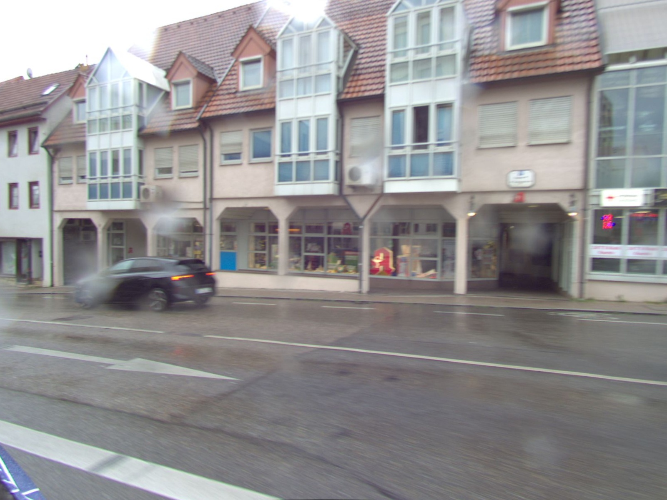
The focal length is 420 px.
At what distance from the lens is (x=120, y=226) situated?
74.5 ft

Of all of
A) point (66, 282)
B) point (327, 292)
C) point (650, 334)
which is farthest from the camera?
point (66, 282)

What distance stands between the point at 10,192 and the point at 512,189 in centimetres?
2502

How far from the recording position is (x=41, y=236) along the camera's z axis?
69.8 feet

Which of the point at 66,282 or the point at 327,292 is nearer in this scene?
the point at 327,292

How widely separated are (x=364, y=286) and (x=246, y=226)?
712cm

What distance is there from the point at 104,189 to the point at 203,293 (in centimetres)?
1151

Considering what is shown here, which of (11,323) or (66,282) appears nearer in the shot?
(11,323)

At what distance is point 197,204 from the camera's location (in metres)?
17.0

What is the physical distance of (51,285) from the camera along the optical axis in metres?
20.7

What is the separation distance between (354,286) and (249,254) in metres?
6.43

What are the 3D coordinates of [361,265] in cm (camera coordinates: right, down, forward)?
(93, 50, 1414)

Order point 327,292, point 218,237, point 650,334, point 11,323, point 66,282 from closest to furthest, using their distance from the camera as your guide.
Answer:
point 11,323, point 650,334, point 327,292, point 218,237, point 66,282

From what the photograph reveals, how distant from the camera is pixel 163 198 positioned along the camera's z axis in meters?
17.7

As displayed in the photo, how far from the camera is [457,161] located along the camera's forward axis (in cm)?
1236

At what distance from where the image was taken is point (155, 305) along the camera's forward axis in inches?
418

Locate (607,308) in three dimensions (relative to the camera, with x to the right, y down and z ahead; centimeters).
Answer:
(654, 137, 1006)

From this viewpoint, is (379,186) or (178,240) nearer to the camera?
(379,186)

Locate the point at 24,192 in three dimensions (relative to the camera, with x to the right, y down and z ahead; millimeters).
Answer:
(-16353, -2980, 21748)

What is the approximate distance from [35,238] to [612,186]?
2537 cm

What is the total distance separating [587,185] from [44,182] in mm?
23791

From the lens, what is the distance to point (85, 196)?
64.8 ft

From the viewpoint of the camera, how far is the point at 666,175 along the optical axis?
11097mm
